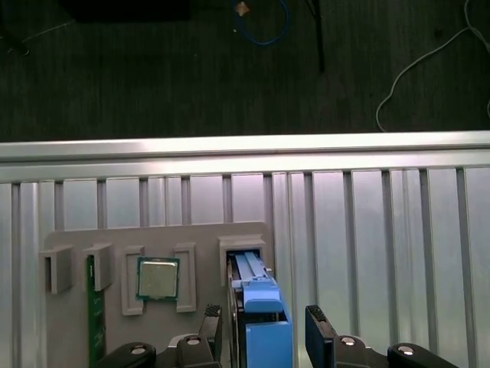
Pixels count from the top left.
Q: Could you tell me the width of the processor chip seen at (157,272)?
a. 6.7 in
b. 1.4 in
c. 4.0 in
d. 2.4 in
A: b
